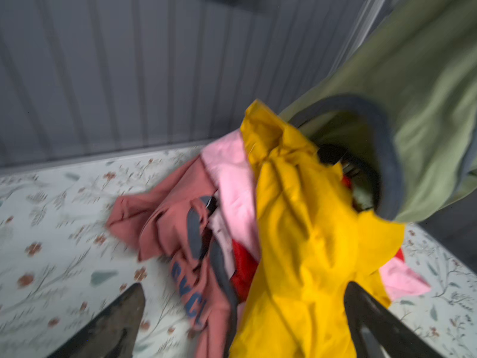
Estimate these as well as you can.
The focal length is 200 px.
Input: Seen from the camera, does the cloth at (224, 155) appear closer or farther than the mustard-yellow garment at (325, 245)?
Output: farther
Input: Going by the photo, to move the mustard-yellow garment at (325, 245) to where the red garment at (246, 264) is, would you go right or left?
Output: left
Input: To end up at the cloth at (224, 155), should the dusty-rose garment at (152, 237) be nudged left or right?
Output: right
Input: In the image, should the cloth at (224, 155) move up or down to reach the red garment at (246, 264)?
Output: down
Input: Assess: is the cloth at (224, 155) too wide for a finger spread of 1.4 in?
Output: yes
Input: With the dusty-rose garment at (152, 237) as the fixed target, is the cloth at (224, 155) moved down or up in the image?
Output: down
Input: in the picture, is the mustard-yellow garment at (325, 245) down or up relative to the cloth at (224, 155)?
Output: down
